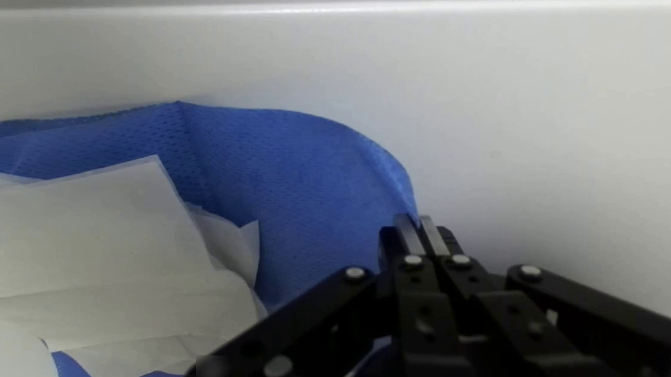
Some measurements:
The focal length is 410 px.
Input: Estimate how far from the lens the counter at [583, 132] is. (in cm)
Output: 21.1
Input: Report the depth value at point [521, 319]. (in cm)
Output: 9.2
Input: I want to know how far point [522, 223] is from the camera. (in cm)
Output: 24.9
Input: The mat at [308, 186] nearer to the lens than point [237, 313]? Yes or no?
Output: yes
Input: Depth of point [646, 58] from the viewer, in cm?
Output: 18.8
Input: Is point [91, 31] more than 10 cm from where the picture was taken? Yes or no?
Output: yes
